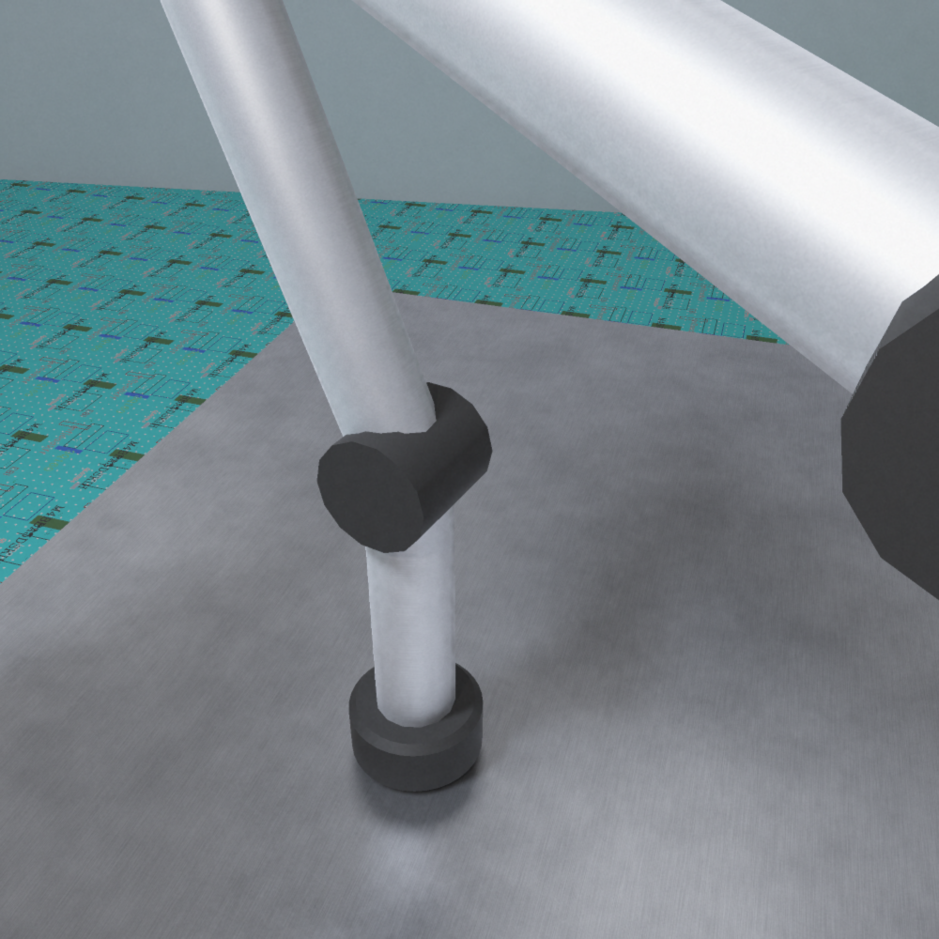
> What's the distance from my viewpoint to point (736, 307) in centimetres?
The depth is 287.4cm.
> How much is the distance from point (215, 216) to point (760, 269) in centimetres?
They're about 366.1cm apart.
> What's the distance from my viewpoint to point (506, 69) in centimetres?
The depth is 18.8cm.
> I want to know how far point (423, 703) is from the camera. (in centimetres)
46.5cm from the camera.
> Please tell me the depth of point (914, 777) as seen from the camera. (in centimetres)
Estimated at 49.3cm.
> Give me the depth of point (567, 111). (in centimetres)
Its depth is about 17.8cm.
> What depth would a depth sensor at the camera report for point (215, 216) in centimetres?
Close to 355.2cm.
